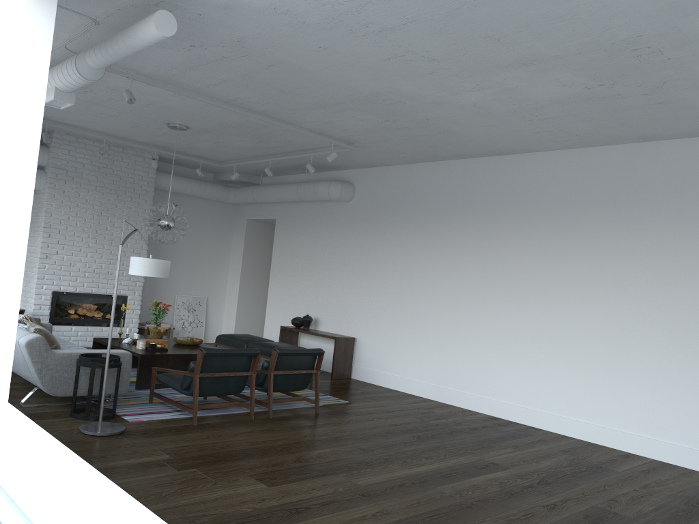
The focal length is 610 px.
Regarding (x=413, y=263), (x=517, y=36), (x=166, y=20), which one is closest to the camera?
(x=166, y=20)

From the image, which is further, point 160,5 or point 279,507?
point 160,5

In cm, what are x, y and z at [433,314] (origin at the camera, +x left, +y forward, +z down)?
(-113, 816, 70)

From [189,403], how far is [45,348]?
5.09 feet

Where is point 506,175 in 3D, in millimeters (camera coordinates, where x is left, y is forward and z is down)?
(-1961, 7545, -1085)

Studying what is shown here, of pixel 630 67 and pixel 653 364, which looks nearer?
pixel 630 67

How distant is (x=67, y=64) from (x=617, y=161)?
17.8ft

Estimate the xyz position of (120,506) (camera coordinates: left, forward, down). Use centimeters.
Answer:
(77, 204, 82)

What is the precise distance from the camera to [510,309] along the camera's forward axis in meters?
7.33

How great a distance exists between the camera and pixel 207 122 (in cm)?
752

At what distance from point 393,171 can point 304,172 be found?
197cm

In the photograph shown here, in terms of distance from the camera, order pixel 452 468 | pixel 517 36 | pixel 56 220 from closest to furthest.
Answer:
pixel 517 36
pixel 452 468
pixel 56 220

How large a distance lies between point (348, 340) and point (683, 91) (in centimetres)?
557

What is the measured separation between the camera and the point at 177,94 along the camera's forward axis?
6.42 meters

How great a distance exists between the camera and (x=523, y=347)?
715cm

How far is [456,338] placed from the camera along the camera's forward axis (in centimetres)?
785

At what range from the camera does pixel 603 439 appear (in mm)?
6365

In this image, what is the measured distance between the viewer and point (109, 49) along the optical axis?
414 centimetres

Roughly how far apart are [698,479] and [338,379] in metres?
4.80

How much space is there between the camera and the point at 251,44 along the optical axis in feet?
15.7

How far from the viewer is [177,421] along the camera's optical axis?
5.52m

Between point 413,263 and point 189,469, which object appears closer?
point 189,469

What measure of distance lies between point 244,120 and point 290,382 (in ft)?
10.3
